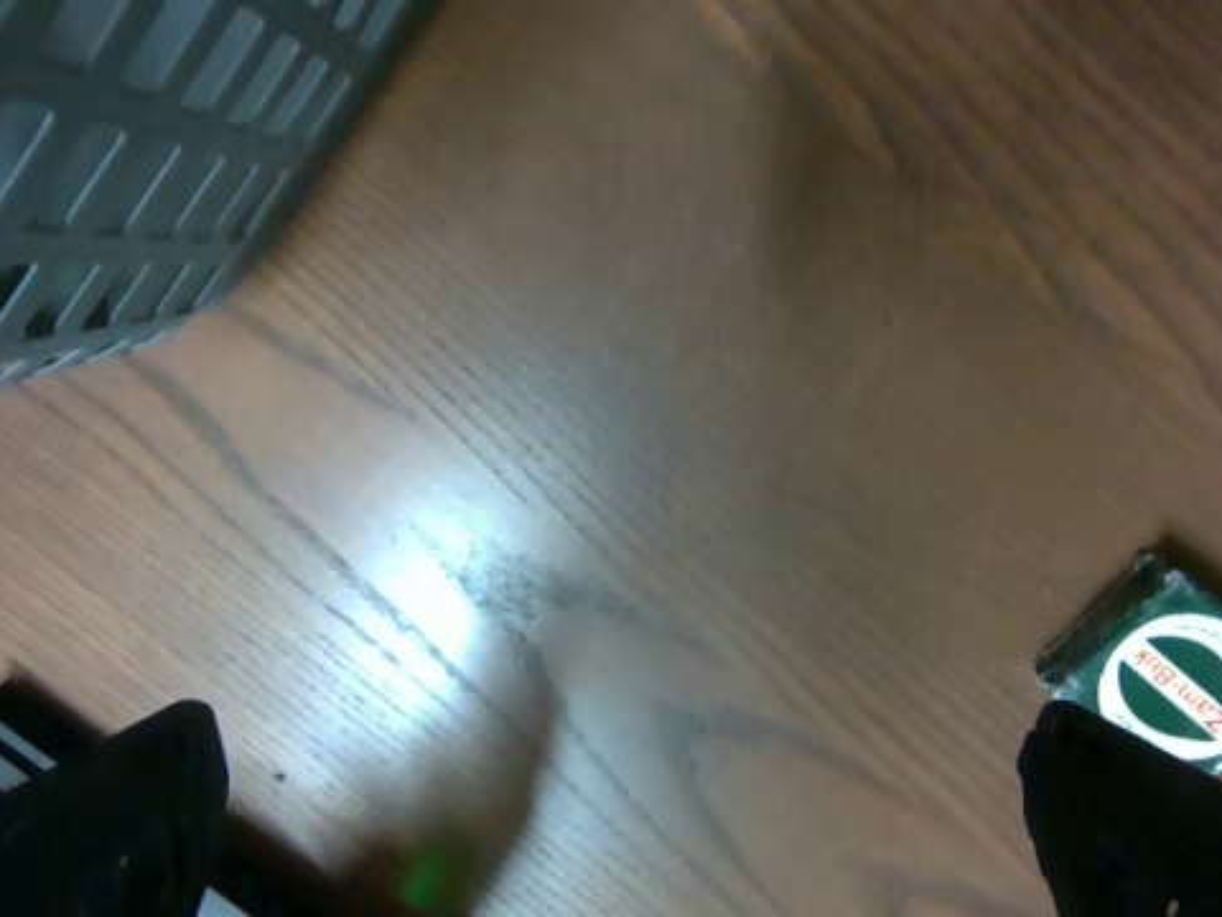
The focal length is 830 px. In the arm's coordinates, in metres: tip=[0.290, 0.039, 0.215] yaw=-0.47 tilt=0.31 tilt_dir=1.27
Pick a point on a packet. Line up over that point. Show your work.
Packet: pixel (1172, 668)
Spot straight below the gripper: (642, 461)
Gap right in the picture ~ 0.189 m
Gap up in the picture ~ -0.067 m
Picture right, in the arm's axes = (cos(yaw), sin(yaw)) = (cos(-0.47), sin(-0.47)) = (0.892, -0.453)
Picture up, in the arm's axes = (-sin(yaw), cos(yaw)) = (0.453, 0.892)
Move = gap right * picture right + gap up * picture up = 0.189 * (0.892, -0.453) + (-0.067) * (0.453, 0.892) = (0.138, -0.145) m
Goal = tip + move = (0.290, 0.039) + (0.138, -0.145) = (0.428, -0.106) m
Distance to move = sqrt(0.138**2 + (-0.145)**2) = 0.200 m
Lined up before the move (within 0.02 m)? 0.200 >= 0.02, so no
